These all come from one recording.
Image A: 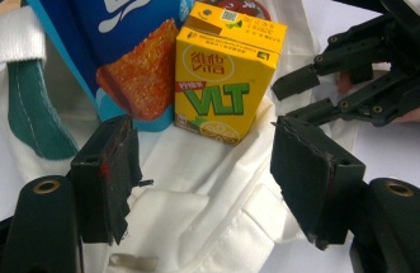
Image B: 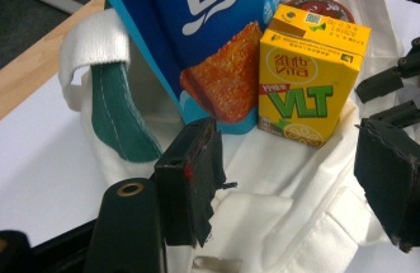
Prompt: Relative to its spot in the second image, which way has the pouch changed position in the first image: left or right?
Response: Left.

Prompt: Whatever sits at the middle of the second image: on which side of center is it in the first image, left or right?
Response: Left.

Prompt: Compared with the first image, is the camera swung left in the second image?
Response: Yes.

